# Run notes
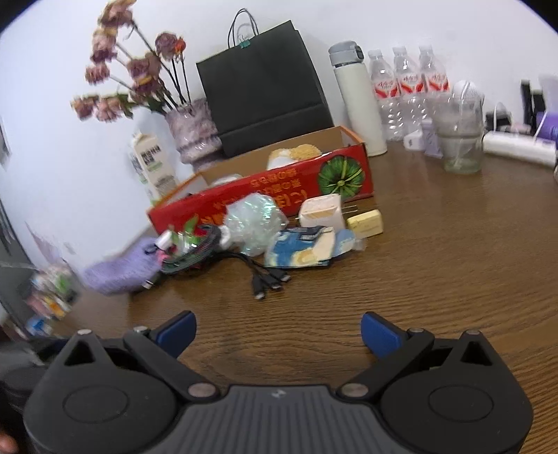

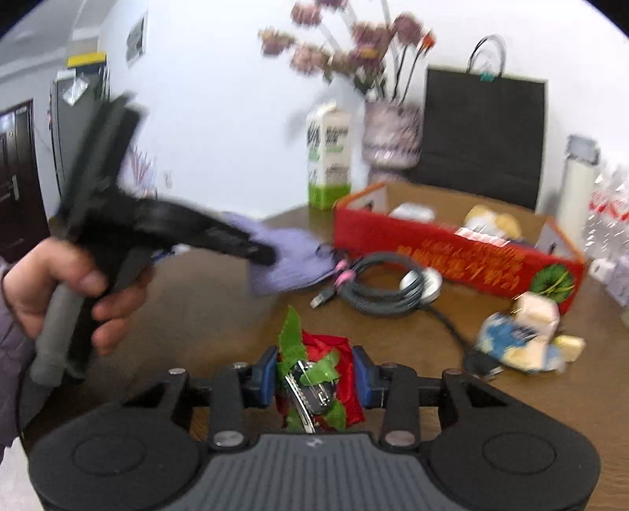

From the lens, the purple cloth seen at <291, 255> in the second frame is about 0.309 metres away.
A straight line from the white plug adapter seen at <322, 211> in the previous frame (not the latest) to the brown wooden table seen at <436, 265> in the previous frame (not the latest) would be 0.120 metres long.
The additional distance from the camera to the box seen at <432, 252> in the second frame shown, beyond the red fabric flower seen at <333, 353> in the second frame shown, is 0.193 metres.
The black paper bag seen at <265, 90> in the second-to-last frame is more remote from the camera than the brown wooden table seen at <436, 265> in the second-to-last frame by 0.324 metres.
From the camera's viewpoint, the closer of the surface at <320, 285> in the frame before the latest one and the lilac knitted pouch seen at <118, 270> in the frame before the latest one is the surface at <320, 285> in the frame before the latest one.
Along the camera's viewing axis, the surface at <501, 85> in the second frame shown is 0.356 metres out.
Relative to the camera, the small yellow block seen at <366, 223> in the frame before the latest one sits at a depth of 0.233 metres.
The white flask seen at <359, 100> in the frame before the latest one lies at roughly 0.431 metres from the camera.
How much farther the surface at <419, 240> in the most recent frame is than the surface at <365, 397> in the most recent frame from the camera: 0.228 metres.
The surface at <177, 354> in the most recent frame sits 0.227 metres from the camera.
